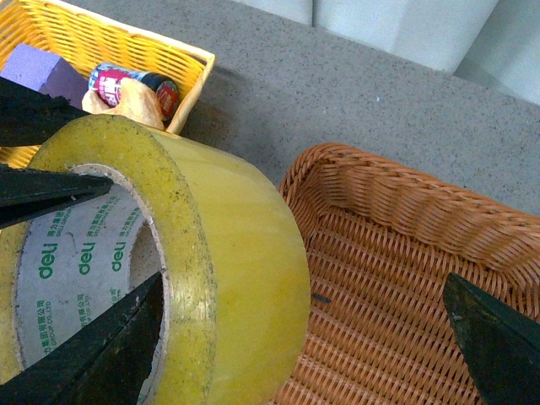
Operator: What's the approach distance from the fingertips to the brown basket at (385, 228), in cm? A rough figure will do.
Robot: The brown basket at (385, 228) is 18 cm ahead.
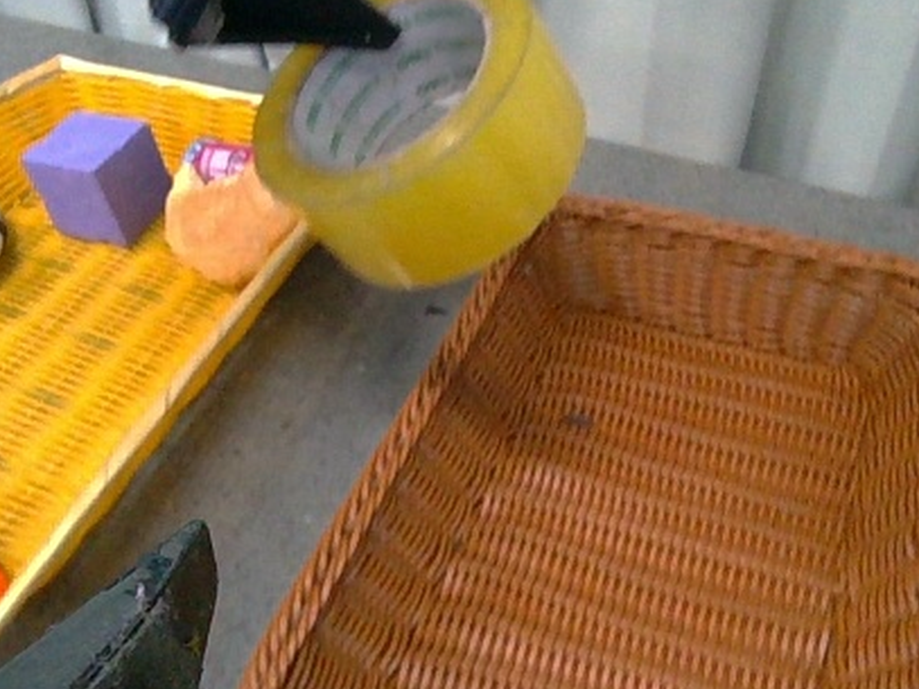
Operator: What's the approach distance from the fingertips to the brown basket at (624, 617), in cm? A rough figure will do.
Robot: The brown basket at (624, 617) is 21 cm ahead.
